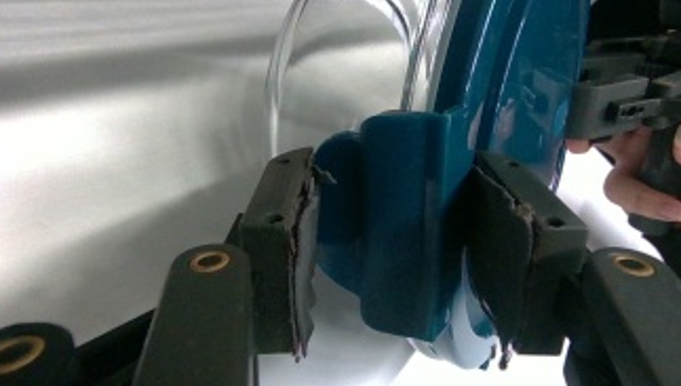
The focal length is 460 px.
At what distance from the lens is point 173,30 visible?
0.198 meters

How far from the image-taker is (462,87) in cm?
9.5

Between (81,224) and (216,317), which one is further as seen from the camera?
(81,224)

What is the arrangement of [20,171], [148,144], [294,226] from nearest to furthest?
[294,226]
[20,171]
[148,144]

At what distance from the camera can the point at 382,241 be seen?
101 millimetres

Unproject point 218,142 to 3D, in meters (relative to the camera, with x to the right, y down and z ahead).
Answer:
(-0.048, -0.020, 0.179)

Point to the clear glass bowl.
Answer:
[346, 36]

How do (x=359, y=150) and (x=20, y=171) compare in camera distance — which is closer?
(x=359, y=150)

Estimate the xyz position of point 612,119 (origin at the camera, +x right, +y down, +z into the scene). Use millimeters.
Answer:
(119, -32, 196)

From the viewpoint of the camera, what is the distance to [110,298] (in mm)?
127

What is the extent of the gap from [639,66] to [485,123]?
192 millimetres

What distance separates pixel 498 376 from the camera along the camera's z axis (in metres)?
0.212

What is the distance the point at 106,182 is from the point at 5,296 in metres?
0.043

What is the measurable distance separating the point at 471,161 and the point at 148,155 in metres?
0.111

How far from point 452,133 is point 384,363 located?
12.1 cm

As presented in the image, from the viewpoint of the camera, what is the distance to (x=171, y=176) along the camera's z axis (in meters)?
0.159

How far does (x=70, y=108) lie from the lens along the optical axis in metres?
0.150

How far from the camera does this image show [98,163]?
5.75 inches
